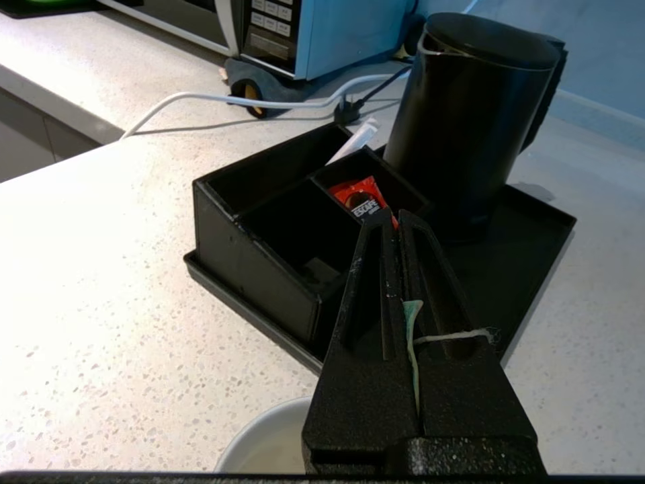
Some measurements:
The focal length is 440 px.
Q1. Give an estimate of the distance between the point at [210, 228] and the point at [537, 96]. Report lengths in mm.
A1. 288mm

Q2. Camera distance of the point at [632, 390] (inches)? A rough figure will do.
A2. 13in

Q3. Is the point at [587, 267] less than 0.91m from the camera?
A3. yes

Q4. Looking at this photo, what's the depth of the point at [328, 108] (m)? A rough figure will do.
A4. 0.64m

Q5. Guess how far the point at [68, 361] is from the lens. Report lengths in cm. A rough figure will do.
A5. 30cm

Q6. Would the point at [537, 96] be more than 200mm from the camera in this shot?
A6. yes

